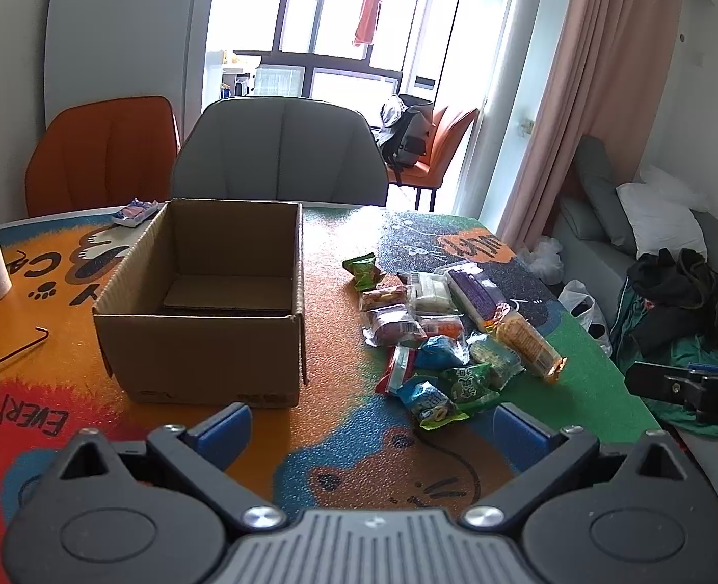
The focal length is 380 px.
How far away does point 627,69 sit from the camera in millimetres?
1519

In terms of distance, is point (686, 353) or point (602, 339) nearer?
point (686, 353)

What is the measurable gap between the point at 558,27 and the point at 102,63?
2.000m

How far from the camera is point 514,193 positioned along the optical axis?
76.03 inches

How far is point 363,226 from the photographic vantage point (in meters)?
0.625

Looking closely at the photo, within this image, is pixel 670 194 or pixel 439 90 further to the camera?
pixel 439 90

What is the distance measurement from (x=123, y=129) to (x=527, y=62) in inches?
73.62

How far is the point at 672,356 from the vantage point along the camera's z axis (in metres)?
1.185

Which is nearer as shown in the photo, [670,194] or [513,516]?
[513,516]

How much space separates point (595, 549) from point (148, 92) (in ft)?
3.821

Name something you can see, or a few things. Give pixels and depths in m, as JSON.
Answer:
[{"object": "small packet", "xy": [136, 212], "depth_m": 0.529}, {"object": "green packet", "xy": [467, 383], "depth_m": 0.326}, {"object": "blue packet", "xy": [428, 400], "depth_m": 0.308}]

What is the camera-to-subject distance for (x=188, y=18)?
0.739m

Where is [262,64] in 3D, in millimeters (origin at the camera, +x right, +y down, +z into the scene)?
(-822, -1918, 2704)

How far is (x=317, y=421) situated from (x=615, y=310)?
1752mm

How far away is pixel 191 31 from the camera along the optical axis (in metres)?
0.767

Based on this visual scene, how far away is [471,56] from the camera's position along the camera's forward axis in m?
1.934

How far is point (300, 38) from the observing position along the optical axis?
2.655m

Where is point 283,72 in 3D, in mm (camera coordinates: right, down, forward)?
(-656, -1871, 2798)
